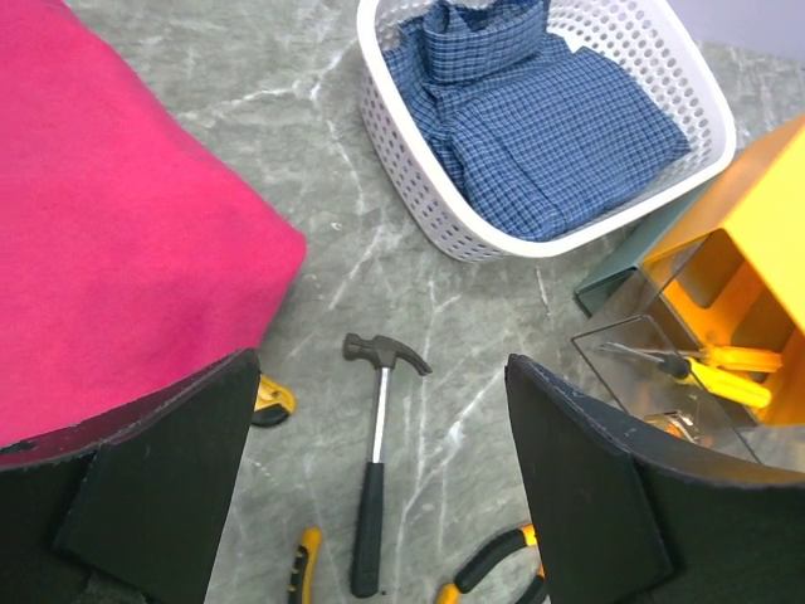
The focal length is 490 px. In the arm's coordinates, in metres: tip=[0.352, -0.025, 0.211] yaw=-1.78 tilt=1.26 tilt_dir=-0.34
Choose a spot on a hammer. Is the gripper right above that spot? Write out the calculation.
Hammer: pixel (381, 351)
Going straight down, the gripper lands at: (284, 428)
Error right in the image ≈ 0.060 m
Error up in the image ≈ 0.055 m
Image right, in the arm's axes = (cos(yaw), sin(yaw)) = (cos(-1.78), sin(-1.78)) = (-0.208, -0.978)
Image up, in the arm's axes = (-sin(yaw), cos(yaw)) = (0.978, -0.208)
Move = error right · image right + error up · image up = 0.060 · (-0.208, -0.978) + 0.055 · (0.978, -0.208) = (0.041, -0.070) m
Target = tip + move = (0.352, -0.025) + (0.041, -0.070) = (0.393, -0.095) m
Distance to move = √(0.041² + (-0.070)²) = 0.081 m
Lined up (within 0.02 m)? 0.081 ≥ 0.02, so no
